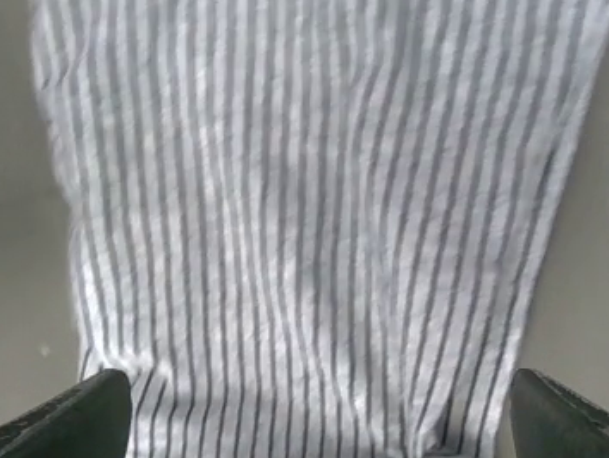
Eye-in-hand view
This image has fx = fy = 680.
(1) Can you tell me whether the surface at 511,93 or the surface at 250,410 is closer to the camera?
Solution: The surface at 511,93
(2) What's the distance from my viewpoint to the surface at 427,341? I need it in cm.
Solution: 20.7 cm
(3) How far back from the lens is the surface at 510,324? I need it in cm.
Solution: 21.0 cm
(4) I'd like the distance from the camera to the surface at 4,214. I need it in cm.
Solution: 26.7 cm
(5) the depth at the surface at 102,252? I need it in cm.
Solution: 22.7 cm
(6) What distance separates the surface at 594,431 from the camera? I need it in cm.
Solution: 10.1 cm
